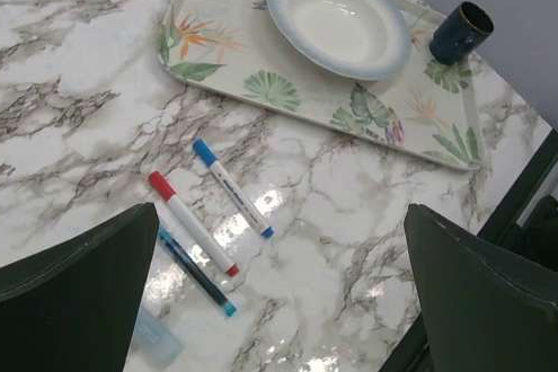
how far forward along the tool axis is the floral tray near column 220, row 42 relative to the finger tips
Answer in millimetres. No need to be exact. Reply in plain English. -> Approx. 372 mm.
remaining fingertip advance to the light blue pen near column 247, row 207? Answer in millimetres. No need to be exact. Reply in plain English. -> About 163 mm, forward only.
Align with the light blue pen near column 247, row 207: left or right? Reply in plain English. -> Pretty sure it's left.
